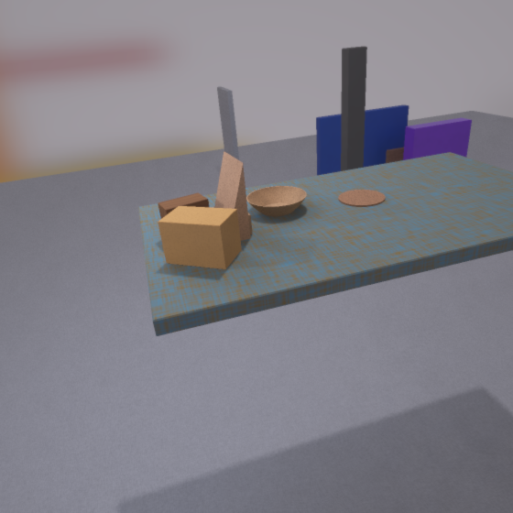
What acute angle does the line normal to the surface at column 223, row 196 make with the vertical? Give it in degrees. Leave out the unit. 73
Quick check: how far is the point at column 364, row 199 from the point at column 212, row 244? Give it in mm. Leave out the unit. 412
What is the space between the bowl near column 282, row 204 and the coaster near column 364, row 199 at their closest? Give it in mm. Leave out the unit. 84
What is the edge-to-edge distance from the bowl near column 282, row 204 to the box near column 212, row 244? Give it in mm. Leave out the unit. 136
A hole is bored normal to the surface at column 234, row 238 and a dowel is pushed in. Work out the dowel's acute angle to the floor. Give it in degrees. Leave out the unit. 0
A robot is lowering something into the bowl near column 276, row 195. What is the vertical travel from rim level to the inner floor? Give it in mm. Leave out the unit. 32
